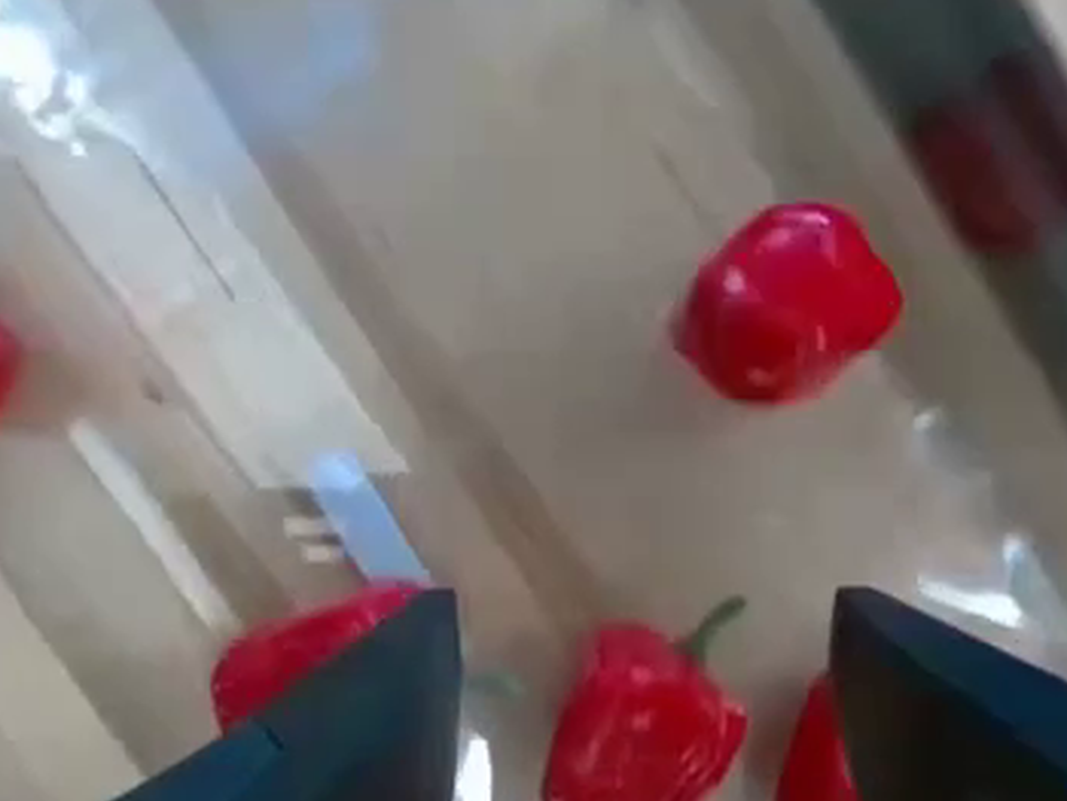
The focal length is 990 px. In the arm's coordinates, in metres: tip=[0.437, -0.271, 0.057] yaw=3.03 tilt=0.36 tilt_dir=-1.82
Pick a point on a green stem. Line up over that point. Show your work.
Green stem: pixel (730, 607)
Where the gripper would land: (614, 572)
Gap right in the image: about 0.020 m
Gap up in the image: about -0.006 m
Image right, in the arm's axes = (cos(yaw), sin(yaw)) = (cos(3.03), sin(3.03)) = (-0.994, 0.111)
Image up, in the arm's axes = (-sin(yaw), cos(yaw)) = (-0.111, -0.994)
Move = gap right * image right + gap up * image up = 0.020 * (-0.994, 0.111) + (-0.006) * (-0.111, -0.994) = (-0.019, 0.008) m
New position = tip + move = (0.437, -0.271) + (-0.019, 0.008) = (0.418, -0.263) m
Length of the move = sqrt((-0.019)^2 + 0.008^2) = 0.021 m
Lined up before moving (within 0.02 m)? 0.021 >= 0.02, so no
